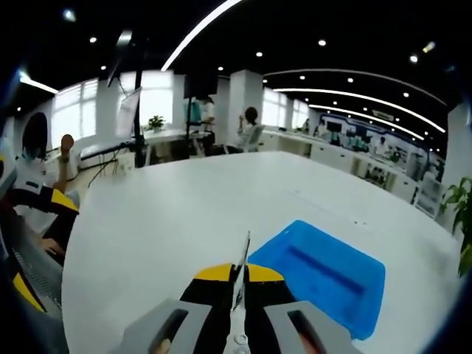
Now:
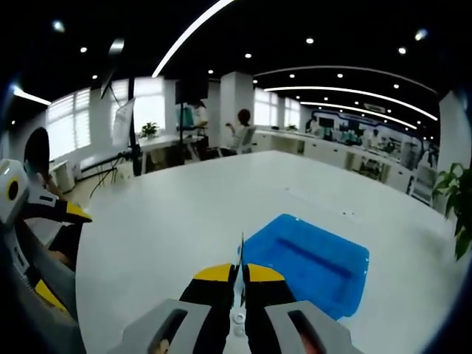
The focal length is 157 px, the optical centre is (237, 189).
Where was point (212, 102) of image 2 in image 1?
[221, 98]
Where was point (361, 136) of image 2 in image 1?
[367, 143]
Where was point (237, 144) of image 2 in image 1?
[244, 143]
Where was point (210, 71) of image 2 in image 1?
[220, 68]
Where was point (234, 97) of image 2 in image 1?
[243, 95]
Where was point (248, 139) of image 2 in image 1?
[255, 138]
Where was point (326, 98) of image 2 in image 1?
[335, 102]
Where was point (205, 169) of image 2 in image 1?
[210, 165]
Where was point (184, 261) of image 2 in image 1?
[184, 267]
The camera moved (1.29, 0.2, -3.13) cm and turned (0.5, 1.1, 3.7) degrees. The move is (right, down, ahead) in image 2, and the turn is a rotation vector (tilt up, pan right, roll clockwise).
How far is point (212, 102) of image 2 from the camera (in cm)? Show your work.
In image 1: (221, 98)
Lens distortion: too large to triangulate
Depth by eye: about 443.9 cm
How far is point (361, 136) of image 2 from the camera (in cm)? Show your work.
In image 1: (367, 143)
Lens distortion: too large to triangulate
Depth by eye: about 364.0 cm
